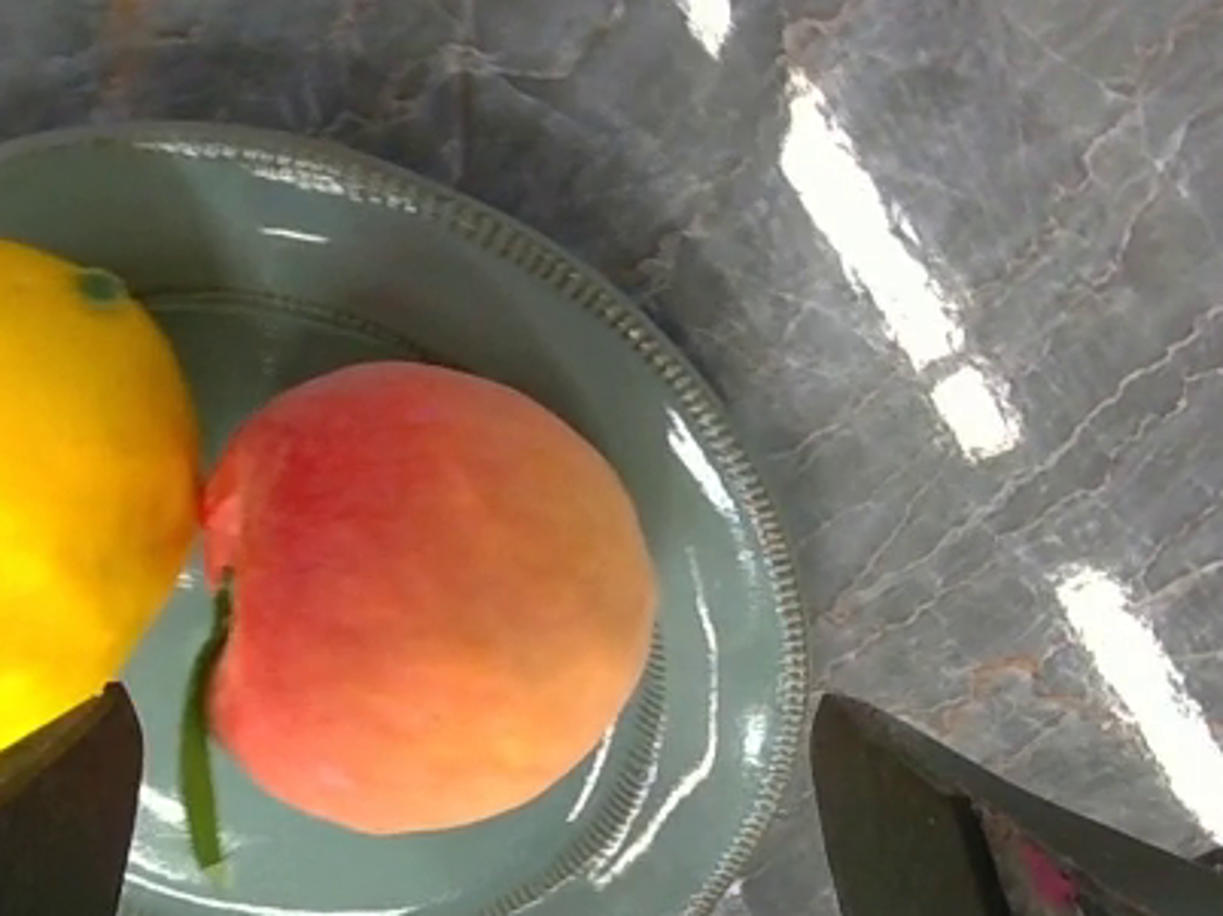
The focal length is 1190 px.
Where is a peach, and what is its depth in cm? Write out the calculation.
Location: (418, 585)
Opposite edges: (427, 365), (435, 828)
Span in the image = √((435 - 427)² + (828 - 365)²) = 463 px
Actual span ≈ 6.6 cm
Distance from the camera = focal length · actual span / span in the image = 1190 · 6.6 / 463 = 17.0 cm
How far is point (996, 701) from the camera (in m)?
0.252
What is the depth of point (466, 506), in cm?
15.8
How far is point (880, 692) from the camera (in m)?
0.252
